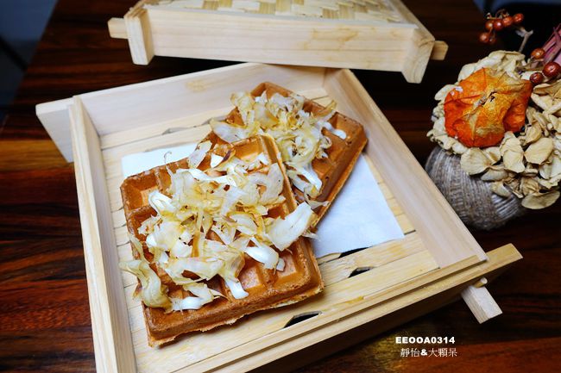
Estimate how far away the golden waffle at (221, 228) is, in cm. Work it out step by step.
Edge pixels: (121, 268), (310, 206)
Real size ≈ 13.5 cm
Apparent size = sqrt((310 - 121)^2 + (268 - 206)^2) = 199 px
Focal length ≈ 370 px
Distance from the camera = focal length * real size / apparent size = 370 * 13.5 / 199 = 25.1 cm
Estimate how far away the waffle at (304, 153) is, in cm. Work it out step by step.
Edge pixels: (233, 94), (347, 180)
Real size ≈ 12.2 cm
Apparent size = sqrt((347 - 233)^2 + (180 - 94)^2) = 143 px
Distance from the camera = focal length * real size / apparent size = 370 * 12.2 / 143 = 31.6 cm
